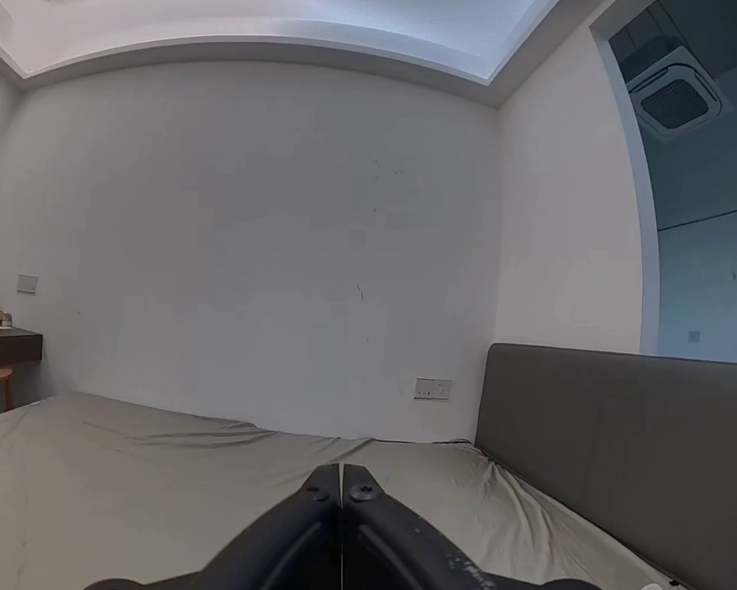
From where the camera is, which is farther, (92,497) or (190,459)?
(190,459)

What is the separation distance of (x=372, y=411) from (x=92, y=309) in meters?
1.439

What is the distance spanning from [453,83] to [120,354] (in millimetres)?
2209

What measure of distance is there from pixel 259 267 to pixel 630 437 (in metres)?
1.472

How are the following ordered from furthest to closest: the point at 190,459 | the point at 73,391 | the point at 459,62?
the point at 459,62, the point at 73,391, the point at 190,459

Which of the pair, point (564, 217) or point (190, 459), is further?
point (564, 217)

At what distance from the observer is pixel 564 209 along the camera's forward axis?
116.4 centimetres

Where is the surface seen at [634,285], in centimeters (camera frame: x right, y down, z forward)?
(80.6, -4.7, 79.7)

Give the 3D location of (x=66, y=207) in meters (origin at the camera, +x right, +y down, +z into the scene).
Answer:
(-1.579, -0.515, 1.219)

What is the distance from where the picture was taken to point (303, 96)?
1.511 metres

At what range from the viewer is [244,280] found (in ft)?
4.501

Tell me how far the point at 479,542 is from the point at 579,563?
26.8 centimetres

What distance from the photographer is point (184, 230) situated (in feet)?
4.398

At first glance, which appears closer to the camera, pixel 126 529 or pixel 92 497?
pixel 126 529

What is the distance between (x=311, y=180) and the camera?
1.473m

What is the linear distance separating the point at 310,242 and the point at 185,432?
0.954 m

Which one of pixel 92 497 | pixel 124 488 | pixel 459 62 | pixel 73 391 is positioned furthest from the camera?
pixel 459 62

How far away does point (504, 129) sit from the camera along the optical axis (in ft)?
5.427

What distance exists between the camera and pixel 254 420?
1.317 metres

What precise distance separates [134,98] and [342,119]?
120.2 centimetres

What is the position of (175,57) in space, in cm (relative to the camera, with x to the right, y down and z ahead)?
(-105.7, -138.8, 136.1)

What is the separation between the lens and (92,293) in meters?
1.221

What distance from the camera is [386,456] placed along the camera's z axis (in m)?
1.203
